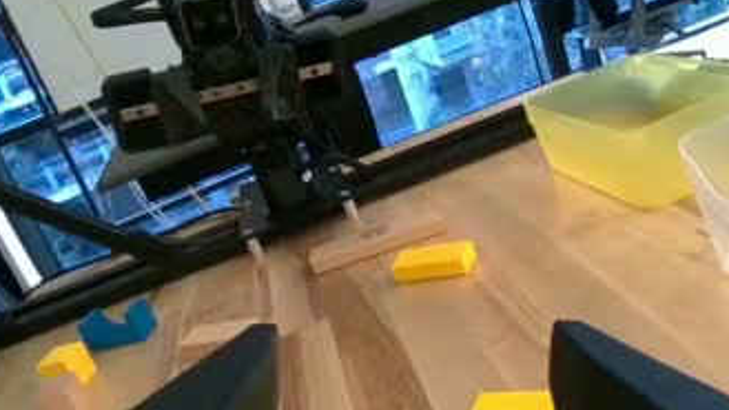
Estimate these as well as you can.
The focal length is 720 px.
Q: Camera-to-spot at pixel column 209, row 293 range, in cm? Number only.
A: 69.3
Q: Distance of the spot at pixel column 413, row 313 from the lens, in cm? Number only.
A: 51.6
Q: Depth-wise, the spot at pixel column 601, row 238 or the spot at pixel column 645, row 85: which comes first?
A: spot at pixel column 601, row 238
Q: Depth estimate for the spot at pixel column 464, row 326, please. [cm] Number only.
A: 47.7
